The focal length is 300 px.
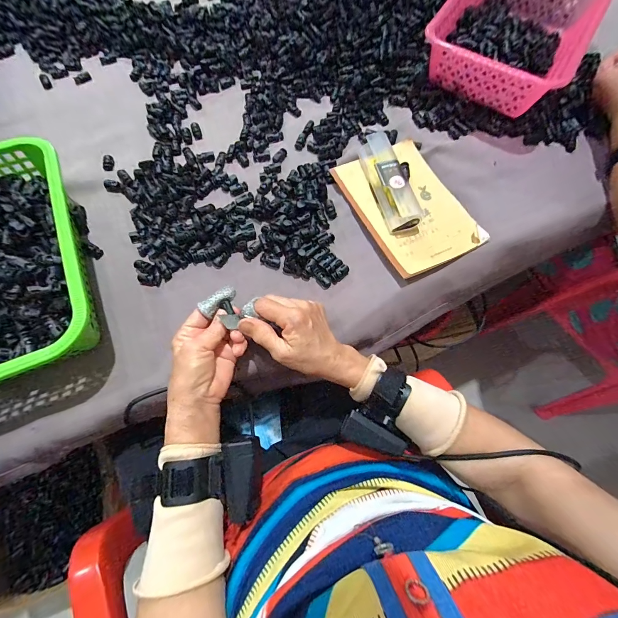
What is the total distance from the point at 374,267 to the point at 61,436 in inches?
16.86

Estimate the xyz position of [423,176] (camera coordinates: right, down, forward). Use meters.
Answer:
(0.173, -0.202, 0.462)

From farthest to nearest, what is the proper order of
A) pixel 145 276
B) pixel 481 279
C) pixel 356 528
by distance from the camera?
1. pixel 481 279
2. pixel 145 276
3. pixel 356 528

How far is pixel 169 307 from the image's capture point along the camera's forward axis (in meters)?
0.389

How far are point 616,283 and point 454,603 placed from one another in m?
0.579

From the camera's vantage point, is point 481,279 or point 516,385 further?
point 516,385

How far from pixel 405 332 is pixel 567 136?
1.380ft

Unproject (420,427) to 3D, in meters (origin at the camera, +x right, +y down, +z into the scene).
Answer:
(0.119, 0.126, 0.325)

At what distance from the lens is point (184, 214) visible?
1.401 ft

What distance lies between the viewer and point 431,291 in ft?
1.442

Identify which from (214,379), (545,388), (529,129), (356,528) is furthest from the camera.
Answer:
(545,388)

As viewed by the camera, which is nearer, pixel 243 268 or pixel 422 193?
pixel 243 268

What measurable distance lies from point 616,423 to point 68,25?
1912 millimetres

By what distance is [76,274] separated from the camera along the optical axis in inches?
12.43

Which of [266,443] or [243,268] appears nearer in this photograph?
[243,268]

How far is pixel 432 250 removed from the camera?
0.420 meters

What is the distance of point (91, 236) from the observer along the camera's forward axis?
0.417 metres

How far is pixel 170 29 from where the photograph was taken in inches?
22.07

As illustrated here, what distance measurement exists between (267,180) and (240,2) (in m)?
0.439

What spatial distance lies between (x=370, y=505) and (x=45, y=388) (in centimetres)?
37.0

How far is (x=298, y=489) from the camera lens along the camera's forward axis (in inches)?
11.73

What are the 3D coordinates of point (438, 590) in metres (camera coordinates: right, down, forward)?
(0.079, 0.173, 0.187)

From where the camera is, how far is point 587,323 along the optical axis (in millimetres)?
600
